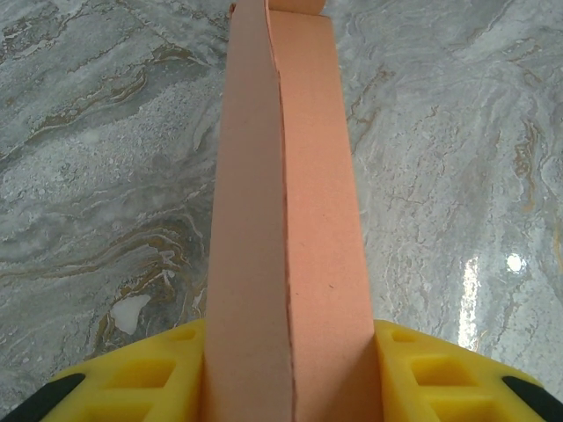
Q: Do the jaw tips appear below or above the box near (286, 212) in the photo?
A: The jaw tips appear below the box near (286, 212) in the photo.
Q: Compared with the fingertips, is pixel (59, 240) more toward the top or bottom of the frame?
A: Pixel (59, 240) is closer to the top edge than the fingertips.
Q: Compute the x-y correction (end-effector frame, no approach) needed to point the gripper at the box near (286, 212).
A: Approximately 0.1 centimetres to the left and 3.7 centimetres up.
